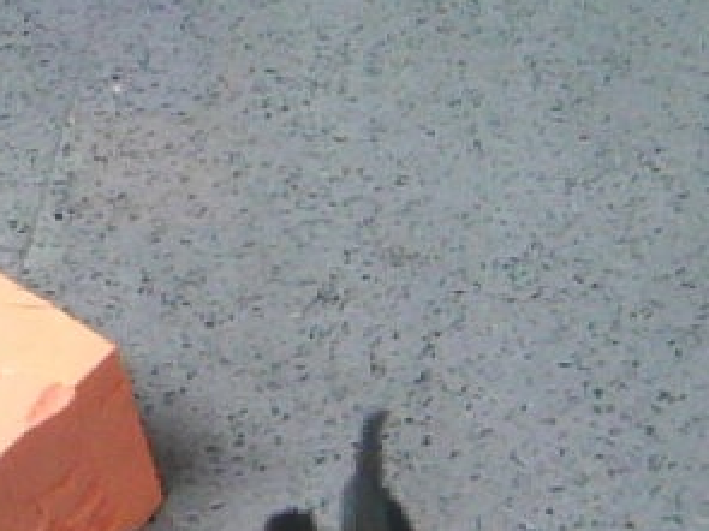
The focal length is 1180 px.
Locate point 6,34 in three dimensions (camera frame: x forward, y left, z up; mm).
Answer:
(389, 115, 76)

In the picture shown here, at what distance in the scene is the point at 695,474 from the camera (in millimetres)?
270

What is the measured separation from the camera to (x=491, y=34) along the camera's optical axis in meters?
0.378

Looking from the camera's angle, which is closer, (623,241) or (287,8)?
(623,241)

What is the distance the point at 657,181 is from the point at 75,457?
182 millimetres

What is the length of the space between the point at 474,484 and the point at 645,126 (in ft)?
0.432

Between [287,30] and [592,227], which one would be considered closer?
[592,227]

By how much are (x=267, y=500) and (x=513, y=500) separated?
0.181ft

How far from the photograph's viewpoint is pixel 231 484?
0.272 metres

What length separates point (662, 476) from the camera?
0.884 ft

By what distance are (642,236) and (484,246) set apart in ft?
0.138

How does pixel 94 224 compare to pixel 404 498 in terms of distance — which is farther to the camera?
pixel 94 224

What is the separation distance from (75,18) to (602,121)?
0.176 m

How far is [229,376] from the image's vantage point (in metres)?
0.293

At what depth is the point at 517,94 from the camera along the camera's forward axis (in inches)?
14.11

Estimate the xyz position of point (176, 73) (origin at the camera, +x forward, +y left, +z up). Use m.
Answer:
(0.372, 0.056, 0.061)

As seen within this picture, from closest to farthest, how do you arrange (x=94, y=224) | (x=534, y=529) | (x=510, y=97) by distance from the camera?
(x=534, y=529)
(x=94, y=224)
(x=510, y=97)

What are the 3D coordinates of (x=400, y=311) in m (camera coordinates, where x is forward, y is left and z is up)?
(0.304, -0.012, -0.012)

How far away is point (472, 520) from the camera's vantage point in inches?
10.38

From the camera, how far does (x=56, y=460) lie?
0.224m

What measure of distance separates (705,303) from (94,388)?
159mm

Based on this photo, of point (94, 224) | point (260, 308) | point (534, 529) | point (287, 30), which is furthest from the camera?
point (287, 30)

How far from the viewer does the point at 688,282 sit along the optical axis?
12.09 inches
